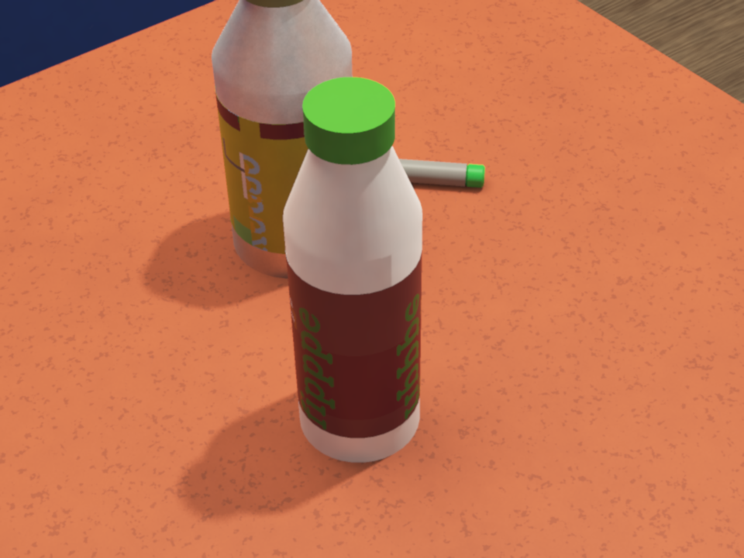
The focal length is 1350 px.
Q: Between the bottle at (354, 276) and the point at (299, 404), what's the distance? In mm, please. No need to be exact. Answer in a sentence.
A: The real-world distance between the bottle at (354, 276) and the point at (299, 404) is approximately 93 mm.
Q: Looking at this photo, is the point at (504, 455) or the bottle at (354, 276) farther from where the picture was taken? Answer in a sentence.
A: Between the bottle at (354, 276) and the point at (504, 455), the one that lies farther from the camera is the point at (504, 455).
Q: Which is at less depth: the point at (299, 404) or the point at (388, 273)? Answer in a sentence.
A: Between the point at (299, 404) and the point at (388, 273), the one more in the foreground is the point at (388, 273).
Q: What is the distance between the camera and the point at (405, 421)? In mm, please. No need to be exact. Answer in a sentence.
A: The distance between the lens and the point at (405, 421) is 522 mm.
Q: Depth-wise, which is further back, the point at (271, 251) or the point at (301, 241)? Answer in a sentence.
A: From the camera's viewpoint, the farther of the point at (271, 251) and the point at (301, 241) is the point at (271, 251).
